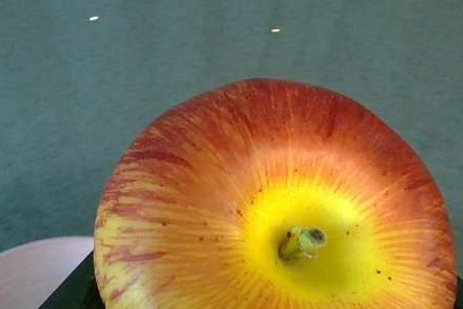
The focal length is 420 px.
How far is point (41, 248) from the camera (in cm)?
25.6
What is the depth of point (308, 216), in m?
0.07
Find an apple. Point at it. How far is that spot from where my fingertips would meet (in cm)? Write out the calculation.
Where the fingertips would meet: pixel (246, 244), depth ~ 10.2 cm
Apple: pixel (276, 260), depth ~ 7.1 cm
Ahead = object depth - fingertip depth = 7.1 - 10.2 = -3.1 cm
Right of the fingertips ~ 0.2 cm
Down from the fingertips ~ -0.4 cm
Total distance = sqrt(ahead**2 + right**2 + down**2) = sqrt((-3.1)**2 + 0.2**2 + (-0.4)**2) = 3.1 cm
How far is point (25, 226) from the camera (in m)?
0.29
